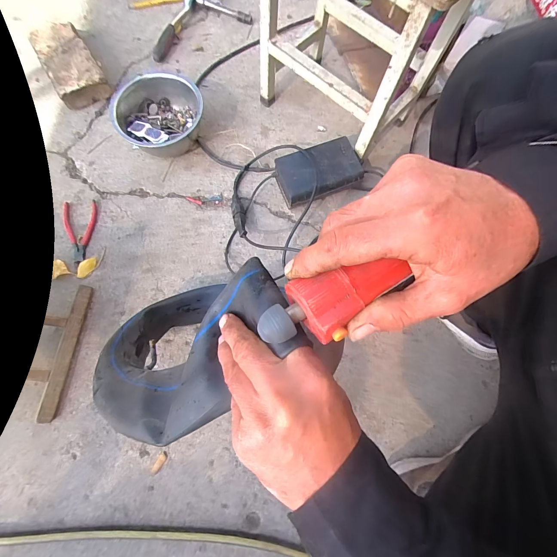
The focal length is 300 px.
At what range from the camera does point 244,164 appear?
68.8 centimetres

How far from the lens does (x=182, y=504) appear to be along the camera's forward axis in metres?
0.497

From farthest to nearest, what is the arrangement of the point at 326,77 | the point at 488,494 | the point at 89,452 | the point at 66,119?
the point at 66,119
the point at 326,77
the point at 89,452
the point at 488,494

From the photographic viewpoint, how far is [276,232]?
639mm

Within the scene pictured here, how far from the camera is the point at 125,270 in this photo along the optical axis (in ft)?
1.974

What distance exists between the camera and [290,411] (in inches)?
6.70

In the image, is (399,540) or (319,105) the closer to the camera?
(399,540)

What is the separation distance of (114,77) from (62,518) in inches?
34.98

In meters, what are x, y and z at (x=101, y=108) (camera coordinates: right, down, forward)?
(-0.404, -0.387, 0.696)

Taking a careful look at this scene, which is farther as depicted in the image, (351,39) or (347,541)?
(351,39)

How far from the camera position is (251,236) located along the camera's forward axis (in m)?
0.635

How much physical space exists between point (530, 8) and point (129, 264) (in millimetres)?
927

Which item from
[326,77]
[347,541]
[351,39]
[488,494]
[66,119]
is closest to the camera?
[347,541]

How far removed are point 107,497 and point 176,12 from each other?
3.446 ft

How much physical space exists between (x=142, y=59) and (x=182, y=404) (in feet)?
2.719

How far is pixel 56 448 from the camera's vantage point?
1.677ft

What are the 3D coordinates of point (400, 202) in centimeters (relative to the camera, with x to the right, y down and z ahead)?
(6.5, -4.1, 16.3)

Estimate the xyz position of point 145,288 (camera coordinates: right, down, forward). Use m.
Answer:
(-0.259, 0.020, 0.592)

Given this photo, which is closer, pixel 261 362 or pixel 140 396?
pixel 261 362

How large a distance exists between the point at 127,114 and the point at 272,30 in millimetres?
344

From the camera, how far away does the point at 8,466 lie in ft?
1.643

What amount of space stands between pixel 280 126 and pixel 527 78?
1.905 ft

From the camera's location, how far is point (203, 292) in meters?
0.553
